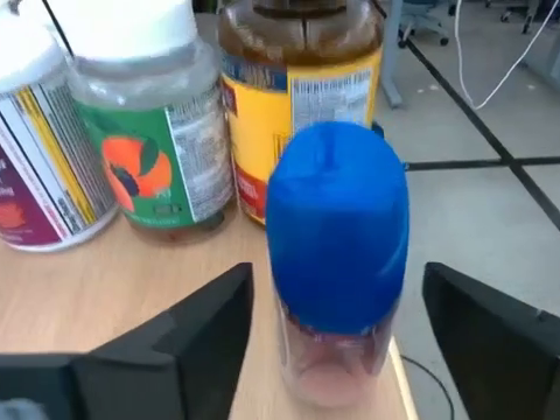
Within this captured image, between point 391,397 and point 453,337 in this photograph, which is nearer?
point 453,337

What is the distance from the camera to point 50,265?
0.657 feet

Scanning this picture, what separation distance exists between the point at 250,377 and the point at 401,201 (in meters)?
0.10

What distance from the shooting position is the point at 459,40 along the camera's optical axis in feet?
10.00

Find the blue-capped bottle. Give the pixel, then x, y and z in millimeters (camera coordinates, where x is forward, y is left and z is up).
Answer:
(335, 235), at (86, -13, -6)

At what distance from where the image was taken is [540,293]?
1.23 meters

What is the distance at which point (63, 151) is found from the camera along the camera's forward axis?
17.9 centimetres

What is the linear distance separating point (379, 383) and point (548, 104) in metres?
2.70

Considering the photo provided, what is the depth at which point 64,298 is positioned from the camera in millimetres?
185

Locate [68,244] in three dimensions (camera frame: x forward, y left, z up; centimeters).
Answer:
(20.3, 11.1, -1.8)

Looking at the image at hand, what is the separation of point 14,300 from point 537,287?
148.8cm

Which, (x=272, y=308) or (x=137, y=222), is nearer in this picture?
(x=272, y=308)

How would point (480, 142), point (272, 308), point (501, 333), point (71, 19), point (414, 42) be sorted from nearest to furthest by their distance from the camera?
point (501, 333) → point (71, 19) → point (272, 308) → point (480, 142) → point (414, 42)

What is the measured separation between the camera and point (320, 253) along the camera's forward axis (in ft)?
0.29

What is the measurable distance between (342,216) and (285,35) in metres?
0.09

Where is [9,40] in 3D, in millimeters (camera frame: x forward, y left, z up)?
(153, 106, 67)

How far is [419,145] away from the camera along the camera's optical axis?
6.260 ft

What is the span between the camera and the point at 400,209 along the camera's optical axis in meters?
0.09
